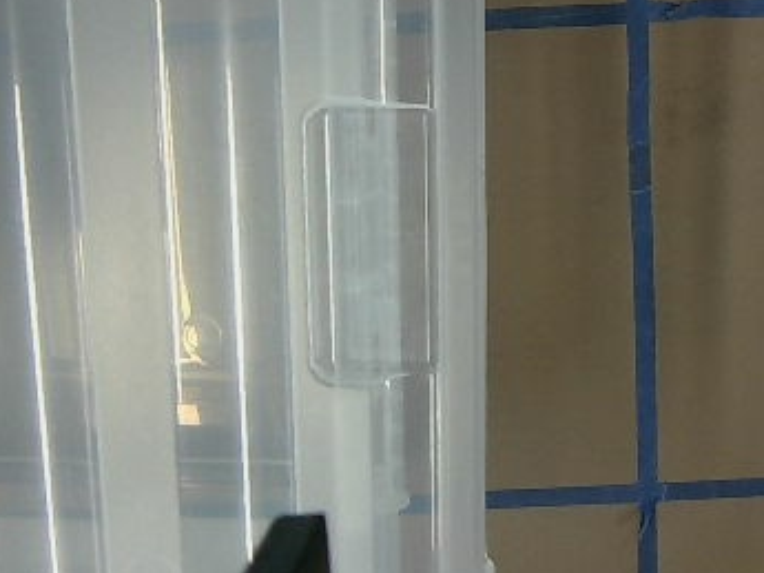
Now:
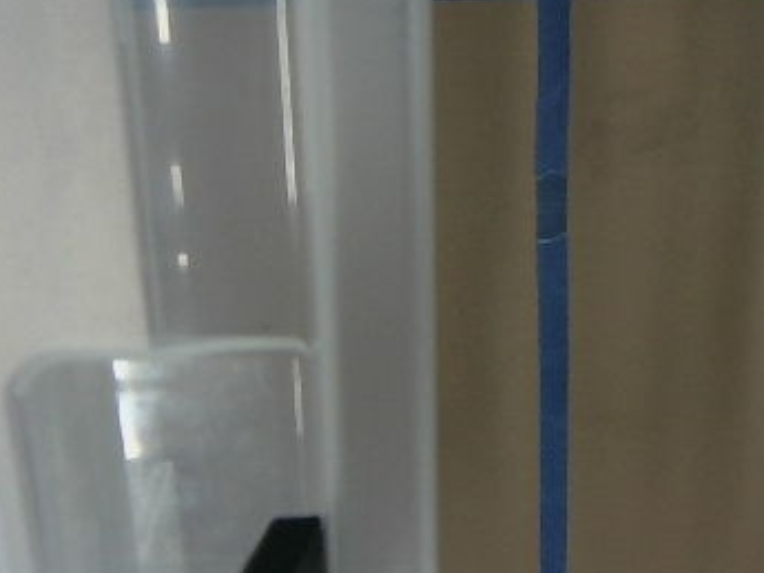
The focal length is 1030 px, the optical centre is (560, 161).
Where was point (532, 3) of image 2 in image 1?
[624, 28]
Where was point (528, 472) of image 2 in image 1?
[626, 369]
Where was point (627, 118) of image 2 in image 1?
[689, 105]
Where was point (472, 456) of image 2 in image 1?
[587, 355]
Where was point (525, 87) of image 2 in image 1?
[620, 84]
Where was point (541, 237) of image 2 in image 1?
[633, 190]
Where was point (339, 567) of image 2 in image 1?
[492, 439]
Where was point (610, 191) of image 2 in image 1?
[678, 157]
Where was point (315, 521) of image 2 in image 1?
on the gripper
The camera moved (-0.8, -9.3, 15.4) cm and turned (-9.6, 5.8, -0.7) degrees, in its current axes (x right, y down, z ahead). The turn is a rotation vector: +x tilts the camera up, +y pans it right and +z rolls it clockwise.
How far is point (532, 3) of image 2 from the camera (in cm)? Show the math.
Same point in image 1: (624, 28)
Lens distortion: small
Without the rotation = (624, 28) rotated by (9.6, -5.8, 0.7) degrees = (523, -153)
Shift in y = -153 - 3 = -156 px
Pixels from centre = -153 - 161 = -314 px
Depth = (focal length * move down - pixels from centre * move ahead) / shift = (1030 * (-9.3) - (-314) * 15.4) / (-156) = (-9579 - (-4835.6)) / (-156) = -4743.4 / (-156) = 30.4 cm
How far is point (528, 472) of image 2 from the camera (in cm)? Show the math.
Same point in image 1: (626, 369)
Lens distortion: small
Without the rotation = (626, 369) rotated by (9.6, -5.8, 0.7) degrees = (520, 194)
Shift in y = 194 - 472 = -278 px
Pixels from centre = 194 - 161 = 33 px
Depth = (focal length * move down - pixels from centre * move ahead) / shift = (1030 * (-9.3) - 33 * 15.4) / (-278) = (-9579 - 508.2) / (-278) = -10087.2 / (-278) = 36.3 cm
